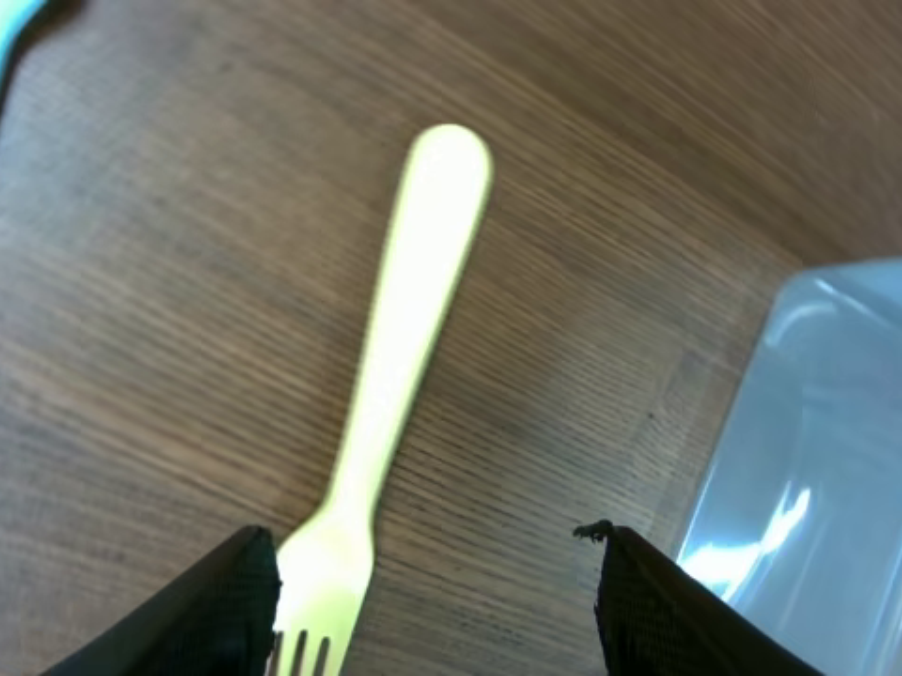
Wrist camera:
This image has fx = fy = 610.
Q: As the frame is displayed, does the white utensil handle @ (448,168) sit down or up from the pale yellow utensil @ (326,553)?
A: up
Q: I need to know whether the white utensil handle @ (448,168) is too wide for fingers that open to 1.4 inches. Is it? Answer yes or no.
A: No.
